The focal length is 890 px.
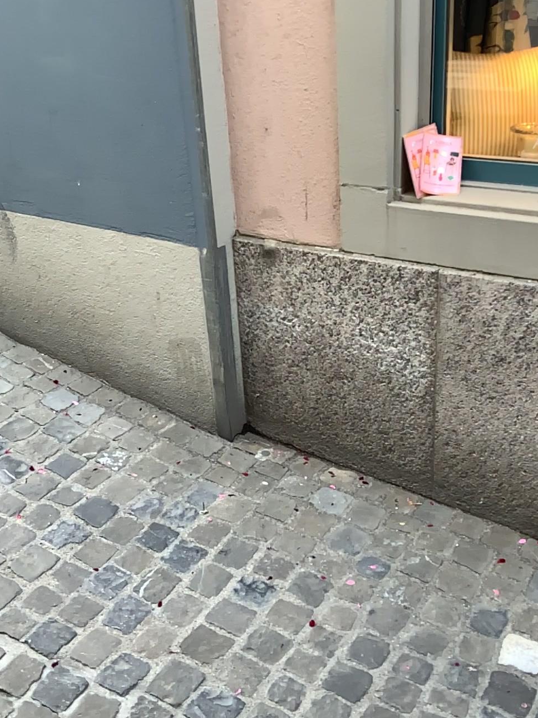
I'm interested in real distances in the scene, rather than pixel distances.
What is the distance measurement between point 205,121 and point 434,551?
4.05 feet

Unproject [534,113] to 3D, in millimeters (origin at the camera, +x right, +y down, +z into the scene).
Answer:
(673, -622, 2221)

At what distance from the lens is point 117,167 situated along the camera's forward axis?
8.14 feet

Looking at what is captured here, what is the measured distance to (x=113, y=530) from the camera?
229cm

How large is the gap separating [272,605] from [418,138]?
3.78 feet

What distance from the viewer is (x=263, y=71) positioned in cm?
220

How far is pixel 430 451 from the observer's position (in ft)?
7.71

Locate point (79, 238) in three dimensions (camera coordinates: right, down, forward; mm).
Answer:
(-567, -362, 2682)

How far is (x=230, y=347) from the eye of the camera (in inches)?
101

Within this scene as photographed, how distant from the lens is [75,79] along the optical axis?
243cm

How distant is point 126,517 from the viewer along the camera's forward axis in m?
2.34

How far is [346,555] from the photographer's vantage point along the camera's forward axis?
2.22m

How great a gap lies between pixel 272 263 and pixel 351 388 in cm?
41

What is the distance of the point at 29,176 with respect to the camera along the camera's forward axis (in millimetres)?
2703

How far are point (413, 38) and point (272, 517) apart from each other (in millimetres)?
1247

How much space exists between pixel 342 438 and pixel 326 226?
611 mm

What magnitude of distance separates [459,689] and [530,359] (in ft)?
2.52

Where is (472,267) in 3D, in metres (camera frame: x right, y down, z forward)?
(0.48, -0.22, 2.09)
